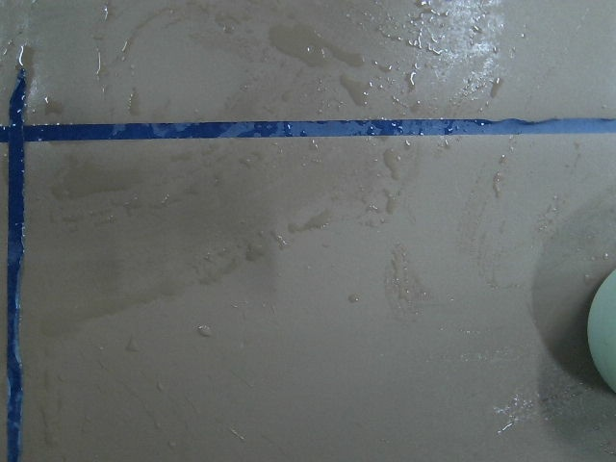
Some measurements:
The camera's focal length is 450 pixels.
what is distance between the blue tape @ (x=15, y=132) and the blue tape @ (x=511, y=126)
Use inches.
12.3
